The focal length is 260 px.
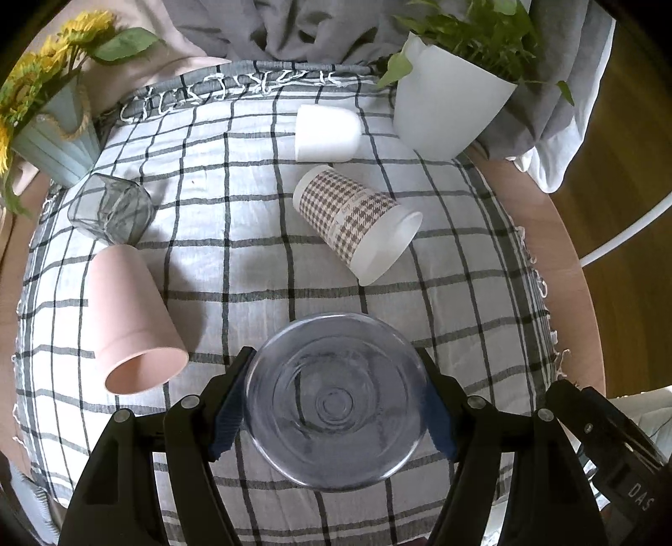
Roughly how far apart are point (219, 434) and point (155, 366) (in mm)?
155

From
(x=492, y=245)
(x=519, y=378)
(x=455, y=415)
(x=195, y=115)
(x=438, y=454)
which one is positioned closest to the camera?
(x=455, y=415)

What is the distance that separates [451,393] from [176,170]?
0.335 meters

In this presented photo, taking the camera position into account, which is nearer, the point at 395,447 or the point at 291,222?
the point at 395,447

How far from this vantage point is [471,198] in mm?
282

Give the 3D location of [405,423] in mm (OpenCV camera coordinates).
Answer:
(27, 50, 82)

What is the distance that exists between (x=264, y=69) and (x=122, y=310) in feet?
1.284

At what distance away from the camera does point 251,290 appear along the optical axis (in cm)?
21.1

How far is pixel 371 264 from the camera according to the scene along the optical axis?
181 mm

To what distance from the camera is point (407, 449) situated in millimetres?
78

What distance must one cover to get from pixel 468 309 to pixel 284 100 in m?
0.375

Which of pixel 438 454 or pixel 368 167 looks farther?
pixel 368 167

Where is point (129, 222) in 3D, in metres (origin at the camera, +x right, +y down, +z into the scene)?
(-0.212, -0.066, 0.203)

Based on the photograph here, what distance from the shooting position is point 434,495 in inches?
6.38

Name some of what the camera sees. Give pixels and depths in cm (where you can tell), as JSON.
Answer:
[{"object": "clear bluish plastic cup", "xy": [336, 399]}, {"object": "white cup", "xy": [328, 132], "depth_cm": 22.3}, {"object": "pink cup", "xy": [130, 315], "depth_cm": 13.1}, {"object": "checked cloth", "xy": [235, 210], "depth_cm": 23.6}, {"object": "sunflower vase", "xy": [51, 139]}, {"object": "houndstooth paper cup", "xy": [357, 219], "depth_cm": 17.7}]

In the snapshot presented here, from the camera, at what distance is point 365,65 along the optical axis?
0.309 metres

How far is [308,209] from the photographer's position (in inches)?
8.01

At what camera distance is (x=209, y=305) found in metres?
0.201
